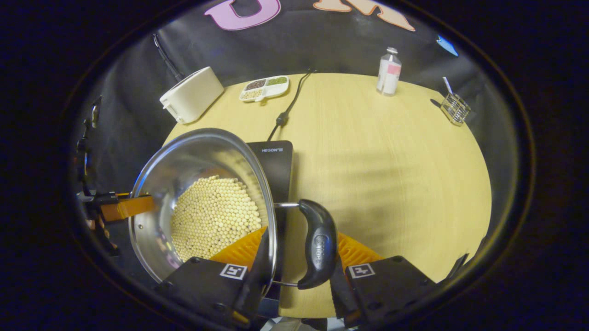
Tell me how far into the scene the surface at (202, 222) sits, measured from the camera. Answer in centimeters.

~16.8 centimeters

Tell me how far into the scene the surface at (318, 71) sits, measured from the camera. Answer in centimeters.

~45.2 centimeters

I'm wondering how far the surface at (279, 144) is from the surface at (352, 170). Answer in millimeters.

~132 millimeters

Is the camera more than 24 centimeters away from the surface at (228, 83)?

Yes

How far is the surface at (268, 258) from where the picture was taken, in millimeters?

~91 millimeters

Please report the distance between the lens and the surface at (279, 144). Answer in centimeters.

~22.6 centimeters

